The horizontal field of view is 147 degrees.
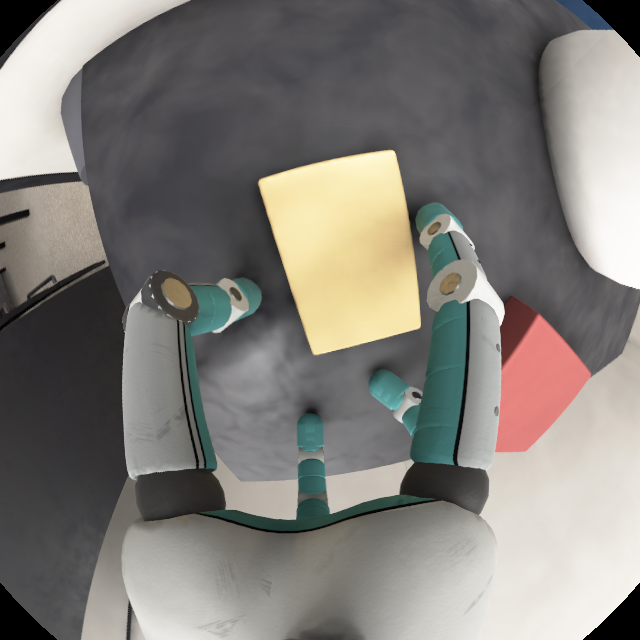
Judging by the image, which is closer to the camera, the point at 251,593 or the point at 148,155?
the point at 251,593

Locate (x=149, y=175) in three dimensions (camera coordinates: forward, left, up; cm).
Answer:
(9.1, 8.6, 7.3)

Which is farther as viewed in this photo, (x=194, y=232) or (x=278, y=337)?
(x=278, y=337)

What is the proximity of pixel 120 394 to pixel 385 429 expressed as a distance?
70.4cm

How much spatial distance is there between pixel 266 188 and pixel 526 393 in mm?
214

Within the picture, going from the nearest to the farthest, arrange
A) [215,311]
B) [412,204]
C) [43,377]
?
[215,311]
[412,204]
[43,377]

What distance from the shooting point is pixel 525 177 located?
0.096 metres

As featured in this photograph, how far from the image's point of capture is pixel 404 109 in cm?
8.4

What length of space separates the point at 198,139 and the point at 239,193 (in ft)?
0.120

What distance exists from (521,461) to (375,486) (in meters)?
0.593

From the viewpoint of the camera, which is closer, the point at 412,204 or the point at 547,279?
the point at 412,204

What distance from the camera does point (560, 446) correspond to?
587 mm

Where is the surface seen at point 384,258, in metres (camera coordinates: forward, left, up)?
(0.107, -0.029, 0.028)

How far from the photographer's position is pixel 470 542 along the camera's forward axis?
0.067 feet

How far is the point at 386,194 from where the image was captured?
9.4 cm

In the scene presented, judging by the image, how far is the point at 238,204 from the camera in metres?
0.103

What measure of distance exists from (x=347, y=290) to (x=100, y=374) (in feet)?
2.280

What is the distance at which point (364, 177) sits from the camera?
0.091m

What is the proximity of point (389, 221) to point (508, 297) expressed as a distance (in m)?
0.105

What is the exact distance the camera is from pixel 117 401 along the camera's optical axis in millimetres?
498

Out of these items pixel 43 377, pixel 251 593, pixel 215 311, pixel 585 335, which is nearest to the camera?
pixel 251 593

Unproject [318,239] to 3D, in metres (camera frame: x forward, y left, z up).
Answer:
(0.102, 0.001, 0.034)

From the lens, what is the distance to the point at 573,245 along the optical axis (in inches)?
4.52
